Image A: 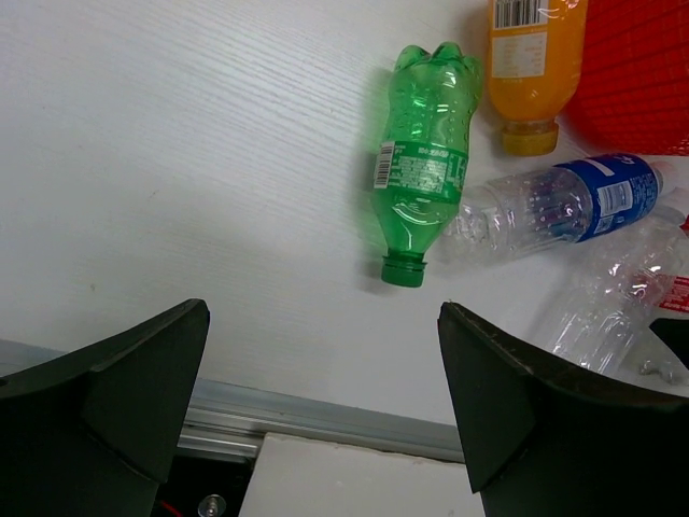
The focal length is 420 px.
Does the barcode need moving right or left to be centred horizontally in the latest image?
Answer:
left
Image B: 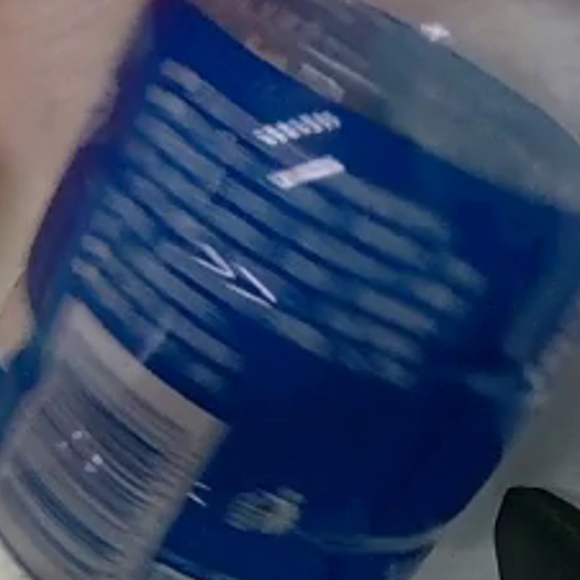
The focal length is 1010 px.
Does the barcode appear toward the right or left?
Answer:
left
